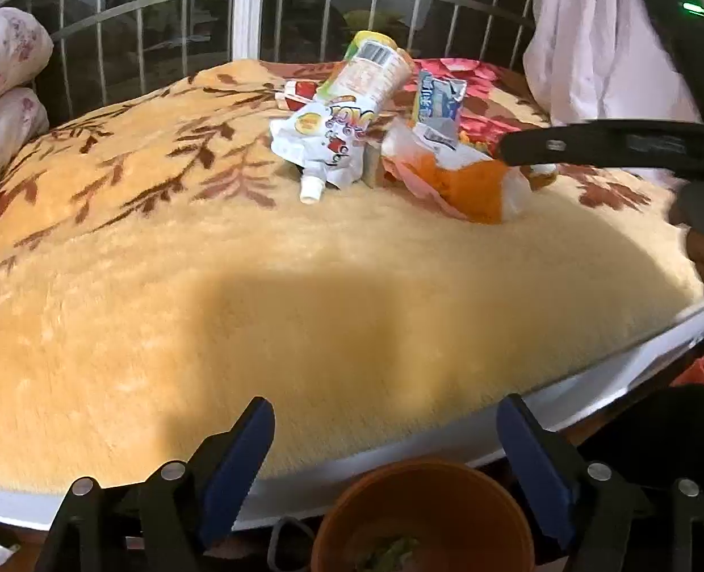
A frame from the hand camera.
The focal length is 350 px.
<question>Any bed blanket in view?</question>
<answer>Yes</answer>
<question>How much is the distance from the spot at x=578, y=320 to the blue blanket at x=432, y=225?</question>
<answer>Not in the image</answer>
